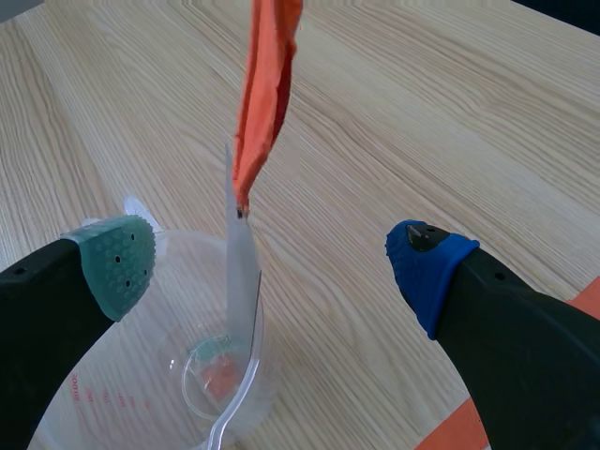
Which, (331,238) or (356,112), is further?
(356,112)

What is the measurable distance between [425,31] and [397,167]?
16.3 centimetres

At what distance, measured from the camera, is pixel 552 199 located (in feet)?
0.78

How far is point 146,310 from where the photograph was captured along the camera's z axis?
0.800 ft

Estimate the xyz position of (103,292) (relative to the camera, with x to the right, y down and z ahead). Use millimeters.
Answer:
(-56, 19, 100)

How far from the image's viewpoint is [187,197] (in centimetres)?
28.7

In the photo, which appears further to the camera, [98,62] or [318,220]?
[98,62]

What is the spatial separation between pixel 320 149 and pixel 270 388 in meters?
0.18

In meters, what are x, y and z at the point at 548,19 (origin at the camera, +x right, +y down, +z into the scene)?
(0.217, -0.182, 0.324)

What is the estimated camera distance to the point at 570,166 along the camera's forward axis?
24.7cm

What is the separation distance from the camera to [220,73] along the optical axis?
0.36 metres

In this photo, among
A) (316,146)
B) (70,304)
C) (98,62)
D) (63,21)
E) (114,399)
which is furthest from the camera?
(63,21)

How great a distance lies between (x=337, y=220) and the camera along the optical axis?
255mm

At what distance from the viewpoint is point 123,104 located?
359mm

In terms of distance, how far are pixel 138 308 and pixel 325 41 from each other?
0.960 ft

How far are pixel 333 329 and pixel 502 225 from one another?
12.7 cm

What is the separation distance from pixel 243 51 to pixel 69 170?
20.1cm

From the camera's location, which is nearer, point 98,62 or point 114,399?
point 114,399

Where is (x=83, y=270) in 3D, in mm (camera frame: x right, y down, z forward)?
(-57, 12, 93)

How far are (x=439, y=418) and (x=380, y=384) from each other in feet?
0.11

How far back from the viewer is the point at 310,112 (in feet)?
1.02

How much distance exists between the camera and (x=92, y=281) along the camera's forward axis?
0.10 meters

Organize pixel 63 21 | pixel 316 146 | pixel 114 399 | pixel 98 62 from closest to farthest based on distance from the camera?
1. pixel 114 399
2. pixel 316 146
3. pixel 98 62
4. pixel 63 21
